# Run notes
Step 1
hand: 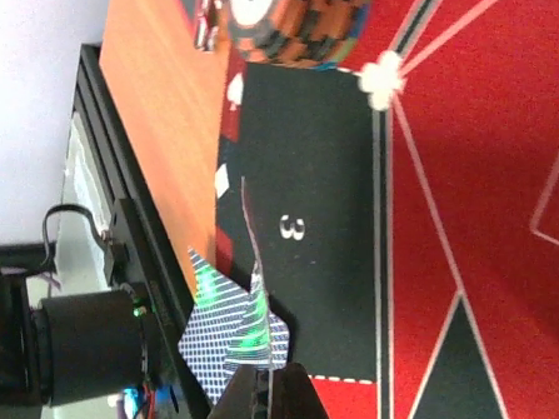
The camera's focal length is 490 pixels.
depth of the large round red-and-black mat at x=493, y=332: 0.11 meters
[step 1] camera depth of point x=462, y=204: 0.12 meters
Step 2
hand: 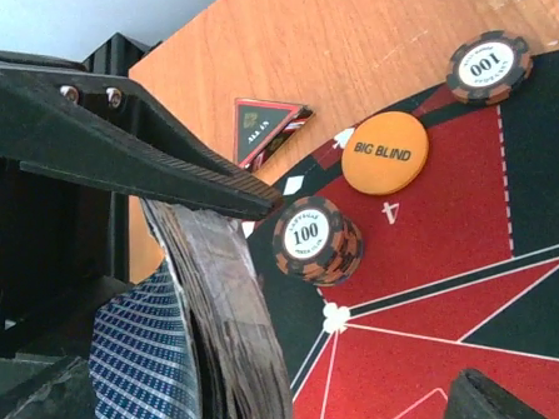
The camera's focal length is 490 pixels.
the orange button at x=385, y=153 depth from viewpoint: 0.27 meters
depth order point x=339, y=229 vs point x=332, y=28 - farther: point x=332, y=28
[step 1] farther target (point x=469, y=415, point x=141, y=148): point x=141, y=148
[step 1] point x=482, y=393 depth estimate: 0.12 meters
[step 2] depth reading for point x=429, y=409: 0.21 meters
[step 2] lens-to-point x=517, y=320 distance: 0.20 meters
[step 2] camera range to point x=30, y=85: 0.12 meters
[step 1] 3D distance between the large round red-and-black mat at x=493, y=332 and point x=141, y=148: 0.27 meters
